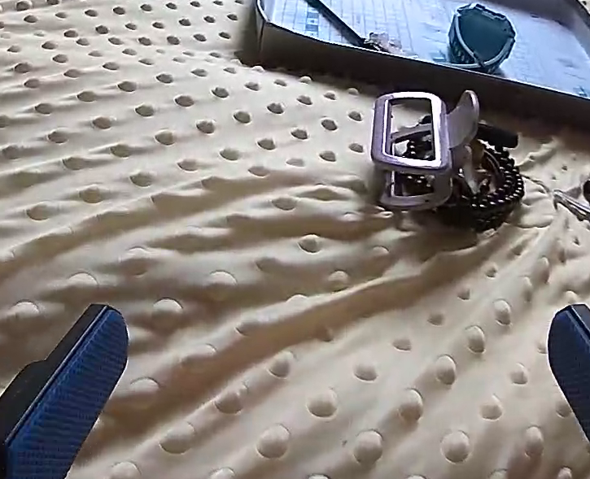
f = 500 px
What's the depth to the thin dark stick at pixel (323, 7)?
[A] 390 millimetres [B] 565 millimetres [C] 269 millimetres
A
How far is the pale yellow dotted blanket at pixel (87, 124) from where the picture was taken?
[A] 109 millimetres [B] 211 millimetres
B
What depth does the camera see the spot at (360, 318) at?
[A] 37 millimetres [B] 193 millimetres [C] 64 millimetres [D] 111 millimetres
B
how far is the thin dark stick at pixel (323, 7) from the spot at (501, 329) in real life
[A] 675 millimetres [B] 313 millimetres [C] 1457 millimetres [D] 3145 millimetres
B
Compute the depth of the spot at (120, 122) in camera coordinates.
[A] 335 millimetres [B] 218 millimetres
B
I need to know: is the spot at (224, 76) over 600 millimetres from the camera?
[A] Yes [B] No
B
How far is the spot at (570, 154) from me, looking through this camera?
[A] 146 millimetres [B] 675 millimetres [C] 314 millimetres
C
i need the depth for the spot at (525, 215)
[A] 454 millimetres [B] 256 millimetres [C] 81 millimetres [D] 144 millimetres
B
